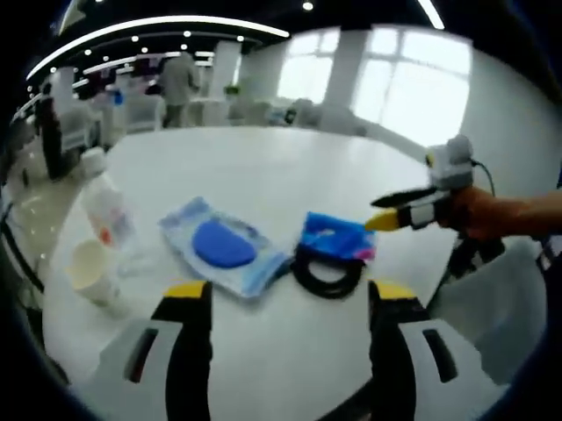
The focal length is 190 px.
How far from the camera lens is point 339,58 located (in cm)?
239.0

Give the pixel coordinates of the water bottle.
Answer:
[104,215]

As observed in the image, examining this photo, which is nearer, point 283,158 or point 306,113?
point 283,158

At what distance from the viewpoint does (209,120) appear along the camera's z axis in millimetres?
2446

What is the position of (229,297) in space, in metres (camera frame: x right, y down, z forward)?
(-0.074, 0.115, 0.208)

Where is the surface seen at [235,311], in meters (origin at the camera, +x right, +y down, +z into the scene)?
(-0.064, 0.127, 0.194)

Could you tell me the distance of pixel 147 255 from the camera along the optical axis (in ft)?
0.714

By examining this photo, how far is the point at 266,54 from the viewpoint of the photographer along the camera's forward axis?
387.7 cm

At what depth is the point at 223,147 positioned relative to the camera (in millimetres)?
651

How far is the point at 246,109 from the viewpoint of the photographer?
2173 millimetres

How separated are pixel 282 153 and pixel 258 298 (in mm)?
597

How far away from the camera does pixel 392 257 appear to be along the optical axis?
12.89 inches

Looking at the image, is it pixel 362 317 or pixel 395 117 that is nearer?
pixel 362 317

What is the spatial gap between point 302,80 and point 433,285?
4096mm

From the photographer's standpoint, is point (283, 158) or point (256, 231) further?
point (283, 158)

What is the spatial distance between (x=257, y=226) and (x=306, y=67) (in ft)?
13.315

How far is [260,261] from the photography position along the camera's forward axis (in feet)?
0.845

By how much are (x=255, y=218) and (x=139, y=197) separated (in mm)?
274
